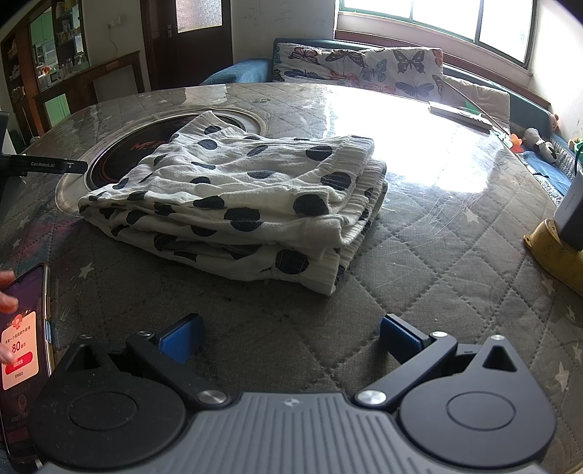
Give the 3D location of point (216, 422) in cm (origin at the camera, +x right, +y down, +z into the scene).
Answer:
(-1.6, 3.6, 4.8)

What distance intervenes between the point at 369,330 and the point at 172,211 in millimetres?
135

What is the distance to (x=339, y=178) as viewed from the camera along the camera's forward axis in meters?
0.159

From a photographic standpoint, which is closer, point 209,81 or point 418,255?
point 418,255

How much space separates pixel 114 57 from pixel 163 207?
2.913 meters

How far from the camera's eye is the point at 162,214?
14.6cm

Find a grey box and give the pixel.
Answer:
(571,213)

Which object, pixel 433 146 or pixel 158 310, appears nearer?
pixel 158 310

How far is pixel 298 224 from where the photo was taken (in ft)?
0.439

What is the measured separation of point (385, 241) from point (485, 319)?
10.2cm

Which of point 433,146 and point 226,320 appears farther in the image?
point 433,146

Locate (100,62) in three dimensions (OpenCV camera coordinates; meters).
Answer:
(-1.930, -1.920, 1.673)

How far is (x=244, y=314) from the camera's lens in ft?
0.517

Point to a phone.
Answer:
(26, 350)

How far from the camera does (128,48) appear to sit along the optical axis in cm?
161.8

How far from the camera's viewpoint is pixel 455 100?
4.252 ft

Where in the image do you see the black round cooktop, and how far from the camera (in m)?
(123, 149), 0.321 m

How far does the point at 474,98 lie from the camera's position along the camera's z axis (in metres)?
1.250

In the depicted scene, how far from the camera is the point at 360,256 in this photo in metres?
0.195

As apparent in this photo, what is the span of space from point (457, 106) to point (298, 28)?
1.220m
